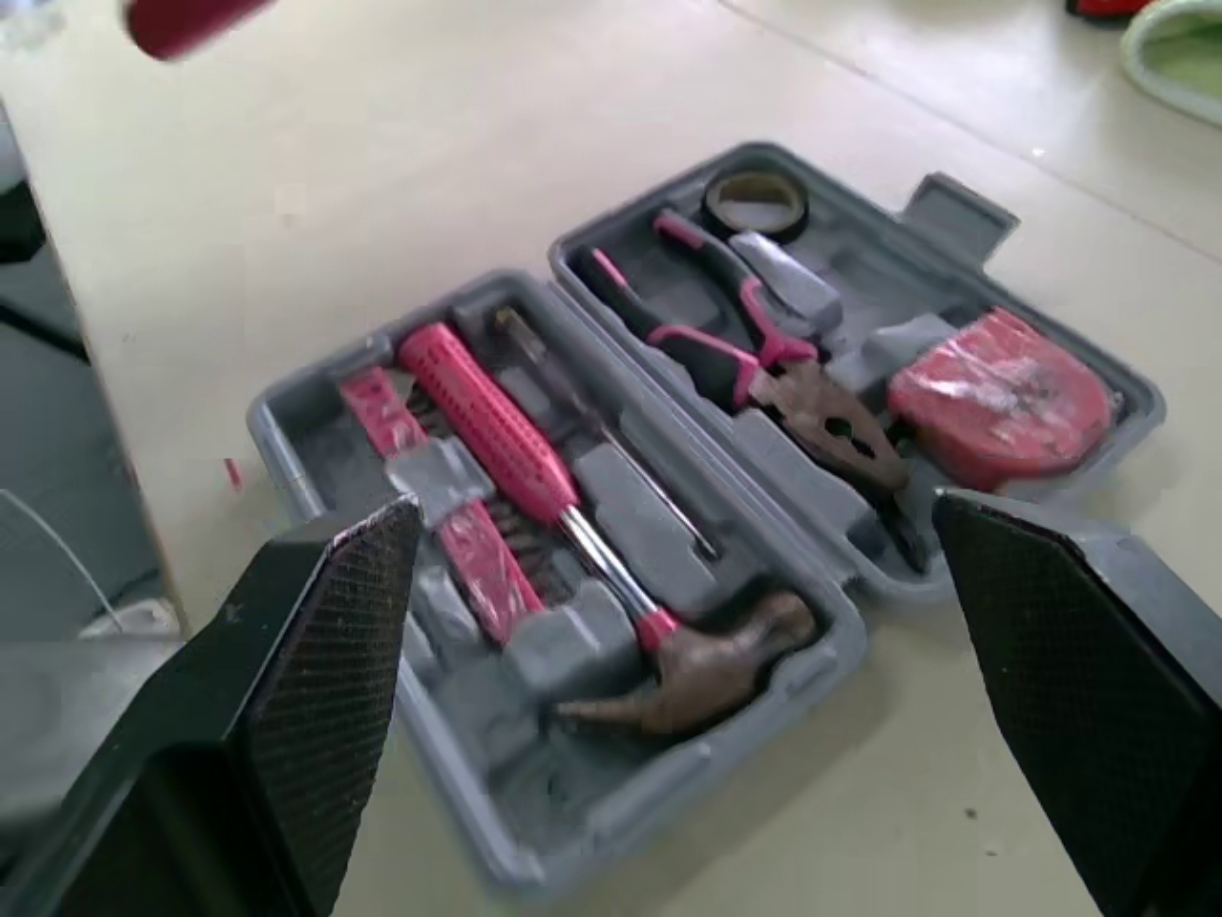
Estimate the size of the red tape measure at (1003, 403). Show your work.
Physical span ≈ 5.8 cm
Edge pixels: (945, 341), (1067, 472)
Apparent span = √((1067 - 945)² + (472 - 341)²) = 179 px
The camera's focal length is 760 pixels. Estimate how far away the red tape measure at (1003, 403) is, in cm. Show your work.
Distance from the camera = focal length · physical span / apparent span = 760 · 5.8 / 179 = 24.6 cm
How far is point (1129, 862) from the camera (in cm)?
6.6
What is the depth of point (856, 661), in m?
0.198
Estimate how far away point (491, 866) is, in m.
0.177
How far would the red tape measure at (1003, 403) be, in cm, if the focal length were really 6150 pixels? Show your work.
Distance from the camera = focal length · physical span / apparent span = 6150 · 5.8 / 179 = 199.3 cm
